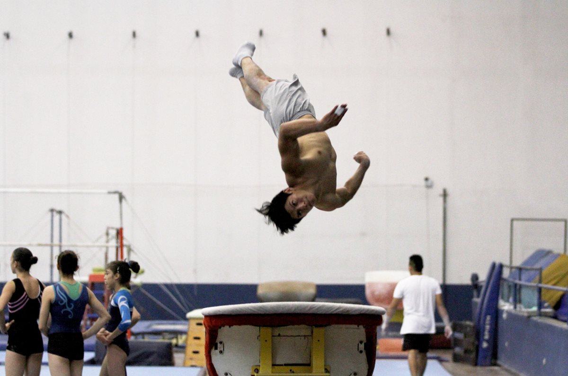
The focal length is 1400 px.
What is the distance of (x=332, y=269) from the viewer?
2494 centimetres

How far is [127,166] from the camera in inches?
1000

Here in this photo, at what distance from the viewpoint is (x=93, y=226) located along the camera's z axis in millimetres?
25203

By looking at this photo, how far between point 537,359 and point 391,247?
8.93m

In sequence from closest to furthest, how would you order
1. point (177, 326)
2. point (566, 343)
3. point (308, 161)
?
point (308, 161) → point (566, 343) → point (177, 326)

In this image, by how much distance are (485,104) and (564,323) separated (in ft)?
34.0

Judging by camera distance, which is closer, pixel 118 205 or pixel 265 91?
pixel 265 91

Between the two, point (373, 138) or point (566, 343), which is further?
point (373, 138)

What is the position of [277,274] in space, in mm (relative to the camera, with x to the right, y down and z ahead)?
(-114, 1544, 24953)

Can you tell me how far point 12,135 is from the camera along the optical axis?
83.7ft

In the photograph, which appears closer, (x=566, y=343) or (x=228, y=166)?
(x=566, y=343)

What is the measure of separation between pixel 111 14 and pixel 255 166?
3810mm

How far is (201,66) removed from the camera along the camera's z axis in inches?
1003

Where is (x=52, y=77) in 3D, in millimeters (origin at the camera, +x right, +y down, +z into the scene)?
(-4222, -2014, 25562)

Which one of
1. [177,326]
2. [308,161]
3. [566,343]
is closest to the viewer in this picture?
[308,161]

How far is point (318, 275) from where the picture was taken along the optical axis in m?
24.9

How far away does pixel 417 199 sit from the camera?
978 inches

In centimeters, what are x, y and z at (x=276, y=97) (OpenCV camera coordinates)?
(-5, -63, 965)

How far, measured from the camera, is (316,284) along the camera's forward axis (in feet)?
81.4

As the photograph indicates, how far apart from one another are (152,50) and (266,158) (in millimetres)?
2864

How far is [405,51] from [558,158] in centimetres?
332

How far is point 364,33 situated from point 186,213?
180 inches

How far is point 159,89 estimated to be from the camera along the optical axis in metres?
25.4
